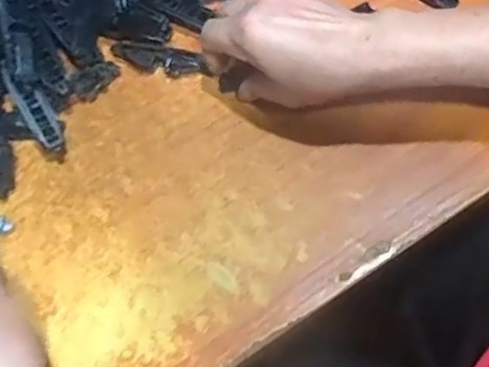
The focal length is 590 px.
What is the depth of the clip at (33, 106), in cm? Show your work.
Endpoints: (2, 66), (64, 155)
Real span ~ 7.9 cm
Span in pixels = sqrt((64 - 2)**2 + (155 - 66)**2) = 108 px
Depth = focal length * real span / span in pixels = 590 * 7.9 / 108 = 43.2 cm
